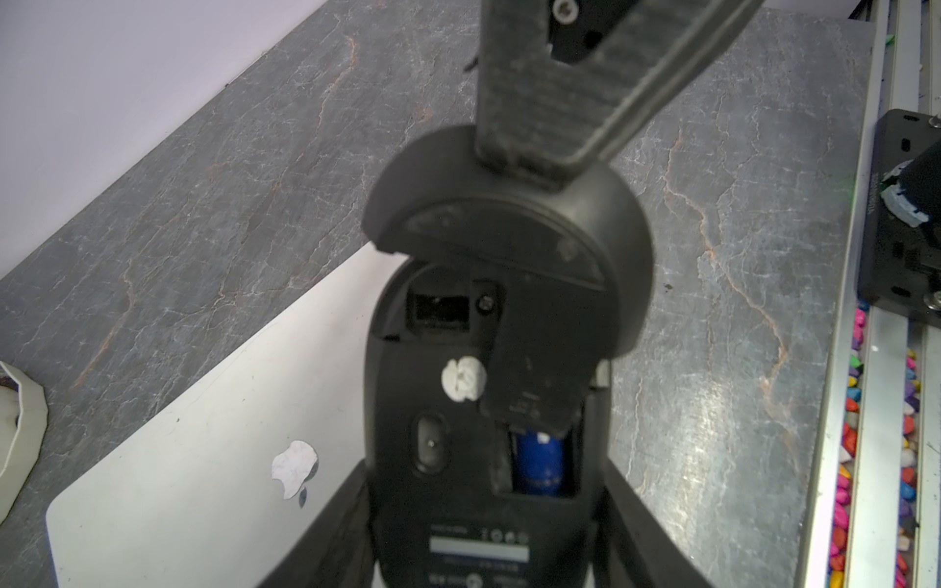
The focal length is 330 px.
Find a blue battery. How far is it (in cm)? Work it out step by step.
Location: (540, 454)
Opposite edges: (515, 464), (564, 462)
Span in the image = sqrt((564 - 515)**2 + (464 - 462)**2) = 49 px
True span ~ 1.0 cm
Depth = focal length * true span / span in the image = 330 * 1.0 / 49 = 6.7 cm
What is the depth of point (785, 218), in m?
0.27
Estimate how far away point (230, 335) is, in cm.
28.6
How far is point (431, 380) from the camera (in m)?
0.07
